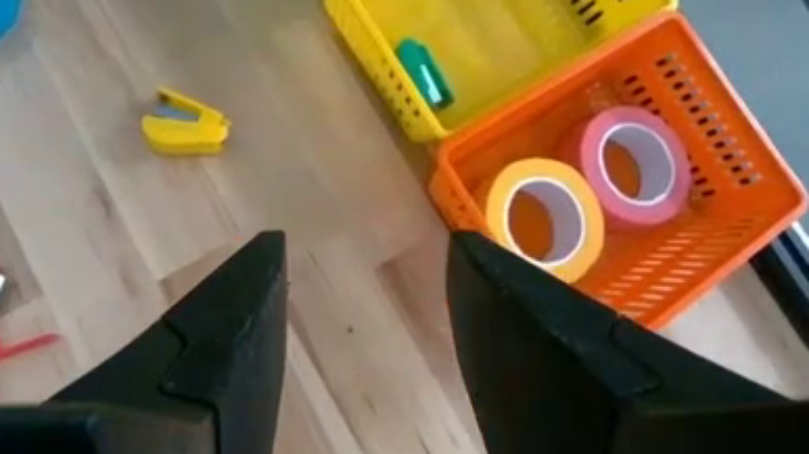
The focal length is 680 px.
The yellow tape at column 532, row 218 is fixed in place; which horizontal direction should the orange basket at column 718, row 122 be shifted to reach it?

Left.

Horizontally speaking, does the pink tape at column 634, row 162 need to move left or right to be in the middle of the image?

Left.

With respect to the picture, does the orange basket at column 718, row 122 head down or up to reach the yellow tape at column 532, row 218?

Down.

